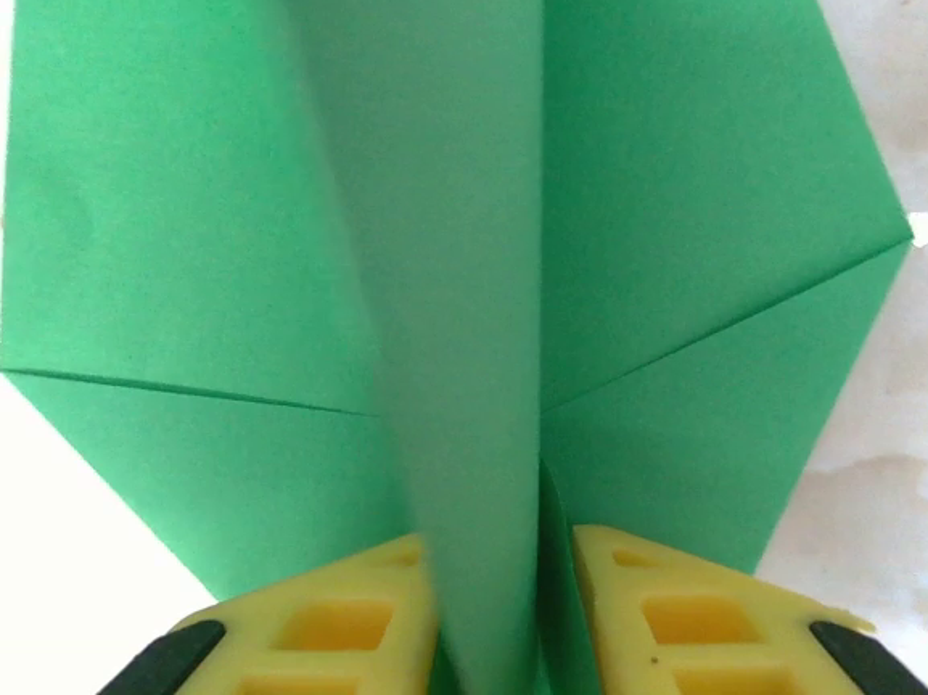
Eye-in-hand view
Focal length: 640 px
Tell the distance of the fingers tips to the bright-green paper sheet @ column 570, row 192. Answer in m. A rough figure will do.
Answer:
I'd put it at 0.05 m.
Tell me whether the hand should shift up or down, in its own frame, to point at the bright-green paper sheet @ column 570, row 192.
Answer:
The gripper should go up.
